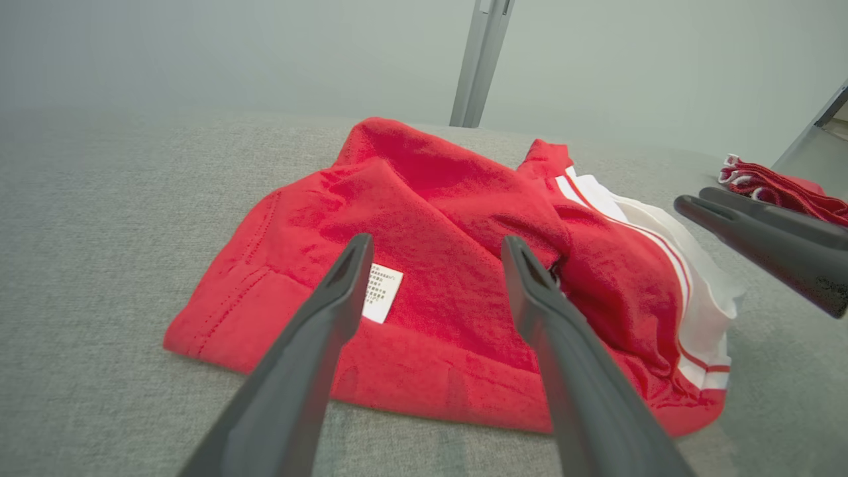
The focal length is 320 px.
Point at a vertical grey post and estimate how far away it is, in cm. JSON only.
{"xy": [490, 32], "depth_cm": 61.8}
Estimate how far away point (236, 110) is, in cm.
35.0
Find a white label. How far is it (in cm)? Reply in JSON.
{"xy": [384, 280], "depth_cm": 18.0}
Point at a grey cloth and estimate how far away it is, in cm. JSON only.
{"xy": [130, 189], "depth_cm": 22.0}
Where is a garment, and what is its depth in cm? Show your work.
Pixel: (440, 363)
Endpoints: (437, 418), (474, 153)
Span in pixels = sqrt((474 - 437)**2 + (418 - 153)**2) = 268 px
Real span ~ 13.9 cm
Depth = focal length * real span / span in pixels = 320 * 13.9 / 268 = 16.6 cm
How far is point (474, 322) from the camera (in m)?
0.16
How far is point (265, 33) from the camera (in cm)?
55.3
